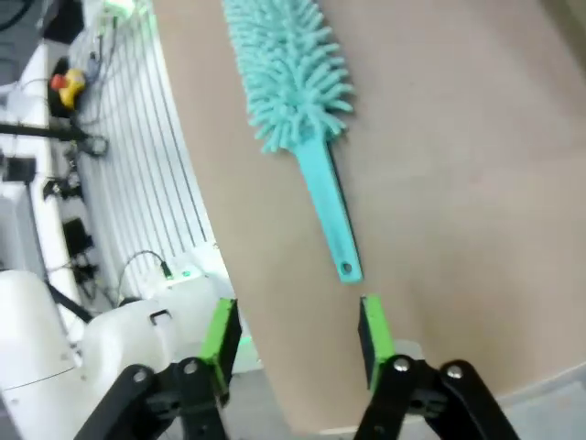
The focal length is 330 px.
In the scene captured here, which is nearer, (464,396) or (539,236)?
(464,396)

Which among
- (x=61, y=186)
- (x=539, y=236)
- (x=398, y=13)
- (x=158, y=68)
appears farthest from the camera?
(x=61, y=186)

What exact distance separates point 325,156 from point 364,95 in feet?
0.243

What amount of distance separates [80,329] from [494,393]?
804 millimetres

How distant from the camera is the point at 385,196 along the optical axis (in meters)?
0.304

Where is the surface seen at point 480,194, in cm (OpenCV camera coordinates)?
(16.9, -2.8, 26.5)

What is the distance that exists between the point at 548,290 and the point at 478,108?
0.181 metres

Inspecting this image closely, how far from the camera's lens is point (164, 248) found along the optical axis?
0.629m

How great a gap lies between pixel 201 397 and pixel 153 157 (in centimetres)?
63.2

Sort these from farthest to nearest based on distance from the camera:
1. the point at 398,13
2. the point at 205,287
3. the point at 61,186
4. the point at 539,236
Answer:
the point at 61,186
the point at 205,287
the point at 398,13
the point at 539,236

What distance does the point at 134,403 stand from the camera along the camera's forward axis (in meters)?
0.081

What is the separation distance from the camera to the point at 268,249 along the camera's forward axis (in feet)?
1.187

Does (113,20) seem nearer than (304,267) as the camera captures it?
No

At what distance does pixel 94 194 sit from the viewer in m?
0.735

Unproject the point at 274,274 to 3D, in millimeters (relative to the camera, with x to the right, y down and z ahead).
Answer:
(-21, 53, 361)

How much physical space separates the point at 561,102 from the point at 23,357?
0.579 m

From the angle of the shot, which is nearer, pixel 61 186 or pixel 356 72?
pixel 356 72

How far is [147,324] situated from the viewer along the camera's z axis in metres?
0.409

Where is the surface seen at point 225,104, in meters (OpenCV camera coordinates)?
(-0.081, -0.145, 0.374)

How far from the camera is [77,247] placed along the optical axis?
0.714 m

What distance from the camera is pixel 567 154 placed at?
0.730ft

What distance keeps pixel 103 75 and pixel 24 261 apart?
61.4cm

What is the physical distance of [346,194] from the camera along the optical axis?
320 mm
